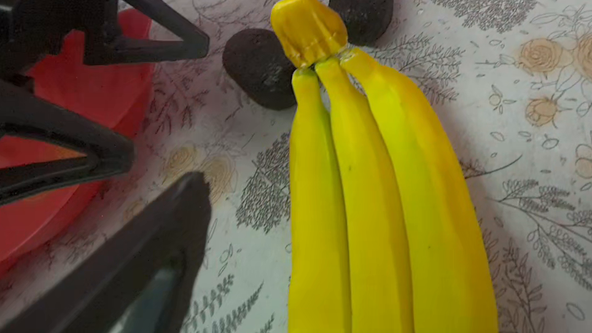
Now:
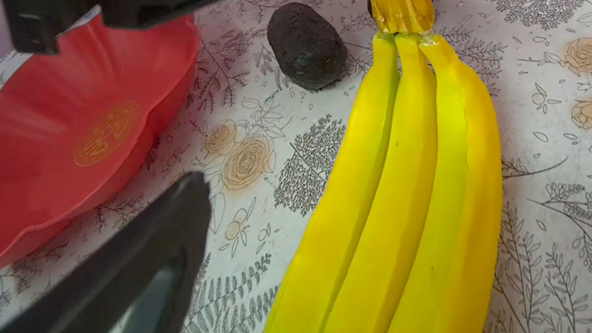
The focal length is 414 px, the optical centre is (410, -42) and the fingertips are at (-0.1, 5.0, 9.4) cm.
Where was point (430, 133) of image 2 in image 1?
[377, 144]
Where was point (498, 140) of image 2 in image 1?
[450, 144]
